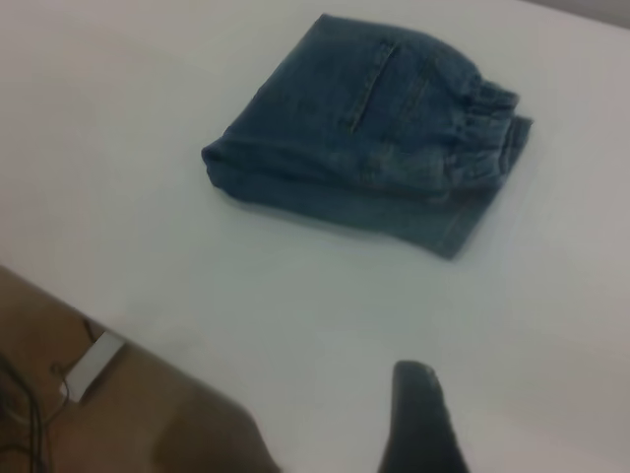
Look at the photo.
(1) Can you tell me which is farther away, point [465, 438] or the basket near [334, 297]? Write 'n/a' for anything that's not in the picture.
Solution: n/a
(2) What is the distance between the camera and point [445, 254]?
Solution: 51.2cm
